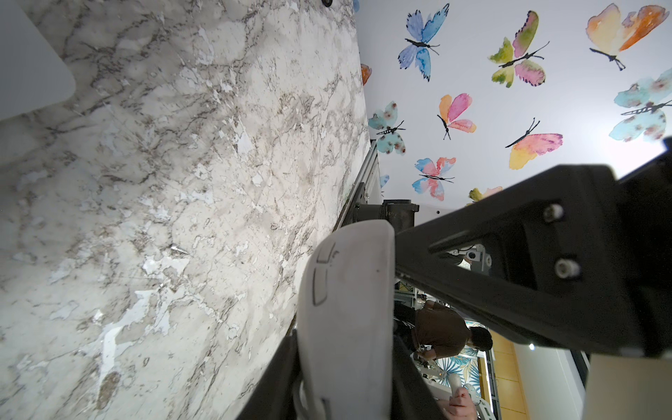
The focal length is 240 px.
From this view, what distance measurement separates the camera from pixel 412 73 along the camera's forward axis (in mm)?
608

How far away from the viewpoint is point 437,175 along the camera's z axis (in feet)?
2.44

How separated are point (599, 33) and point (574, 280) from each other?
0.70 m

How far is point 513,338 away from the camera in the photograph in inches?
3.74

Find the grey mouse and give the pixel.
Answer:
(349, 327)

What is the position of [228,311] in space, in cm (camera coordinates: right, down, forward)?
(-10.2, 8.4, 21.7)

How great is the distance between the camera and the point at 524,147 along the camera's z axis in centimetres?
62.7

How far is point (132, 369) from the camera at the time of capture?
5.81 inches

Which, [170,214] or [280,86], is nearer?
[170,214]

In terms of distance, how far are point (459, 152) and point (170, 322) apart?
736 mm

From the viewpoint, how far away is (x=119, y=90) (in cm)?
13.7

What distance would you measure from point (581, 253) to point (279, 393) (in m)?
0.10

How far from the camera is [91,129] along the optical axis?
0.13 meters

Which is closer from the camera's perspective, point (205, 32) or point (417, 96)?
point (205, 32)

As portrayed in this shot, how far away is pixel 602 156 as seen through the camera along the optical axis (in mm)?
593

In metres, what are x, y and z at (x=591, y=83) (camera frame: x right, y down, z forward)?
(0.558, -0.272, 0.521)

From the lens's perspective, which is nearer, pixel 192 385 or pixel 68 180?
pixel 68 180

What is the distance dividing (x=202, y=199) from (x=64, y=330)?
101 millimetres
